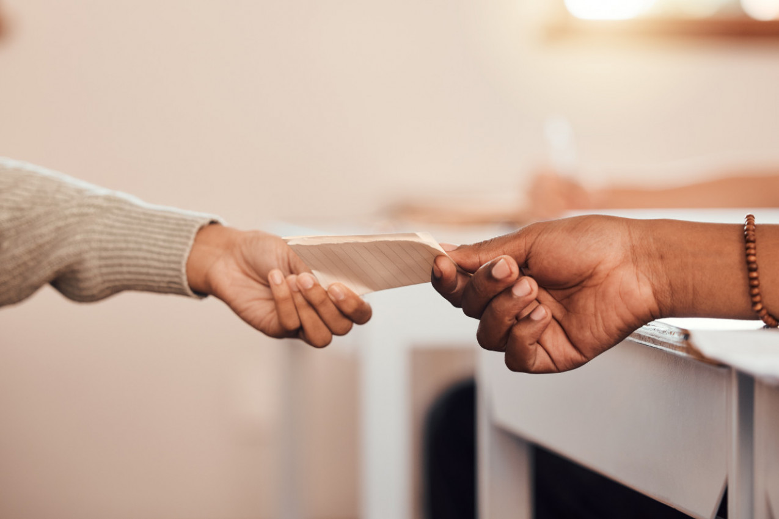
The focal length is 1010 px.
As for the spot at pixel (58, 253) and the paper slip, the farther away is the spot at pixel (58, 253).
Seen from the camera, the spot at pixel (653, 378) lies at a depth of 0.578 m.
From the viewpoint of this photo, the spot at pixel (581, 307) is 0.613 m away.
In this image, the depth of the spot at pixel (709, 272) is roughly 0.591 m.
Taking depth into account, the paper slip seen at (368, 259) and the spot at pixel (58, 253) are 0.279 m apart.
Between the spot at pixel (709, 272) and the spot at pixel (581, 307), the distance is 0.078 m.
